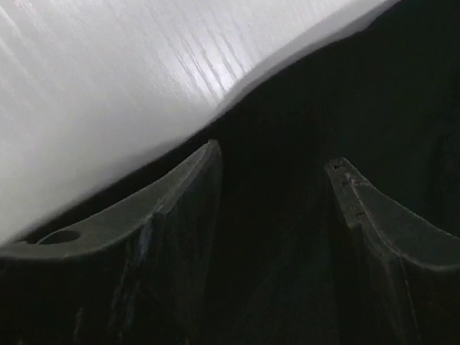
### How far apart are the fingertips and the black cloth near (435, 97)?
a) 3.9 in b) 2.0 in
a

